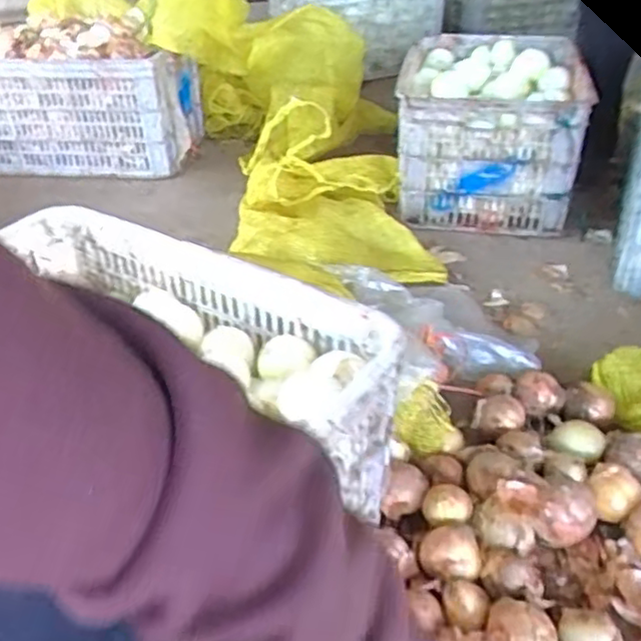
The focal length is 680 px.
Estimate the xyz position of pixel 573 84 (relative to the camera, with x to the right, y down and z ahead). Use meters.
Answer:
(0.459, -0.428, 1.232)

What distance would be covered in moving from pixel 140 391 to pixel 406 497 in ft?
2.050

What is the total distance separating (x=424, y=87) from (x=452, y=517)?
0.862 meters

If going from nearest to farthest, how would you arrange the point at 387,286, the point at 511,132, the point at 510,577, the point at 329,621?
the point at 329,621, the point at 510,577, the point at 387,286, the point at 511,132

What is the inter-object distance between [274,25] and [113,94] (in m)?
0.424

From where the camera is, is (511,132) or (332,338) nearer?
(332,338)

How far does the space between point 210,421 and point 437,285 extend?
950 mm

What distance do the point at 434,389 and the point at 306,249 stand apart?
0.445 m

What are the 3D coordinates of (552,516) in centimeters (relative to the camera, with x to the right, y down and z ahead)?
(24.9, 21.0, 72.8)

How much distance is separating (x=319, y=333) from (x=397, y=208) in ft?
2.274

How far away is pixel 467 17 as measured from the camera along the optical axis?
1.847 meters

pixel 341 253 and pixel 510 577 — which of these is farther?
pixel 341 253

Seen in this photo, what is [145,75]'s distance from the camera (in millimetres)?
1470

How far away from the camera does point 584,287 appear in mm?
1146

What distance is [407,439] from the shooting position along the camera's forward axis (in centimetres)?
85.2

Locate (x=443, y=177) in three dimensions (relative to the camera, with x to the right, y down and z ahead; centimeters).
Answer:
(22.7, -26.4, 125.5)

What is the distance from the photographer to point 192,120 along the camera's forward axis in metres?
1.710

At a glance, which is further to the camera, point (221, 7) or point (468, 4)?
point (468, 4)

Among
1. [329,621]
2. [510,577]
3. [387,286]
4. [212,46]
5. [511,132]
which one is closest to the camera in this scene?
[329,621]

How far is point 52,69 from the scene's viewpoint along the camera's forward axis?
5.011 feet

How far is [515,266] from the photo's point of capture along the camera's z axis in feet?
3.931

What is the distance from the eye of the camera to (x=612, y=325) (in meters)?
1.039

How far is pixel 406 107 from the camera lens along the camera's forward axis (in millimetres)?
1241
